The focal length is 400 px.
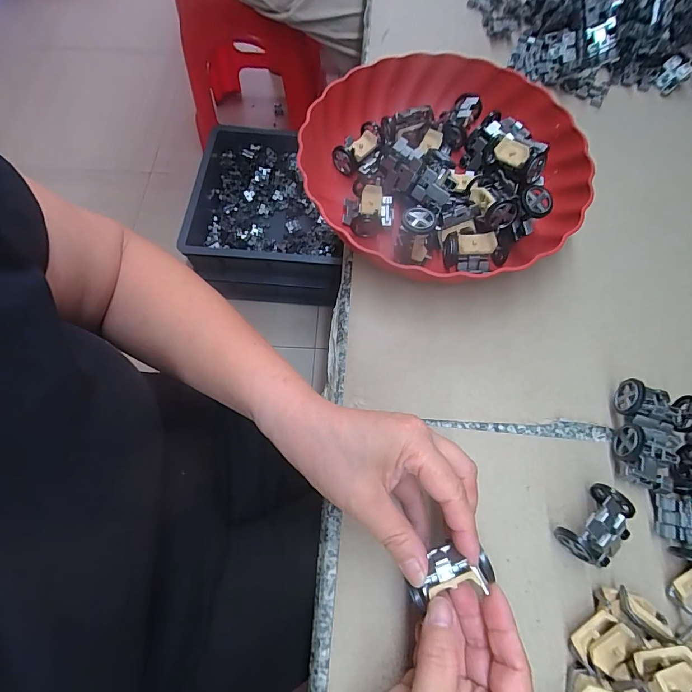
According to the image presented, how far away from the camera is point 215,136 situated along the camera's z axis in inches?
46.22

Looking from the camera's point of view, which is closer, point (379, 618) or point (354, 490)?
point (354, 490)

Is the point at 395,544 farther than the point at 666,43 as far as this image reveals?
No

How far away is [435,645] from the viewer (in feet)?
0.668

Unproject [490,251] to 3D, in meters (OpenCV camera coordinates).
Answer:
(0.122, -0.080, 0.339)

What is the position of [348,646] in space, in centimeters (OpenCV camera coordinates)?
(0.2, 18.9, 25.2)

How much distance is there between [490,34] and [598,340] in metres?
0.394

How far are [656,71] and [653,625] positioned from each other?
0.542m

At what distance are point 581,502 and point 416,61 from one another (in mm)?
418

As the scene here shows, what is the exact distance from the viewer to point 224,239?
3.697 feet

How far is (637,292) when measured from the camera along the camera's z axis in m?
0.359

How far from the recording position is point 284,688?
0.346 meters

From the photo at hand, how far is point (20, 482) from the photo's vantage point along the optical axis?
0.157 meters

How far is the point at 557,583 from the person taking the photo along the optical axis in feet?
0.881

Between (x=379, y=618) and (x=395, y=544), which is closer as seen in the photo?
(x=395, y=544)

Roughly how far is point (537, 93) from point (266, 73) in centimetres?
148.0

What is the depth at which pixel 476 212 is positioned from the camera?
334 mm

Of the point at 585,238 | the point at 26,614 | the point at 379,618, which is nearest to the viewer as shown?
the point at 26,614

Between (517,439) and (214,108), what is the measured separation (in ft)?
5.936

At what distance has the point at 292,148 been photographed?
1171mm

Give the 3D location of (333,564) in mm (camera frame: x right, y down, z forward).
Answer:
(-8, 147, 270)

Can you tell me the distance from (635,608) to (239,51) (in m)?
1.817

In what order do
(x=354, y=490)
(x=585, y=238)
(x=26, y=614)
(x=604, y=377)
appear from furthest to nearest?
1. (x=585, y=238)
2. (x=604, y=377)
3. (x=354, y=490)
4. (x=26, y=614)
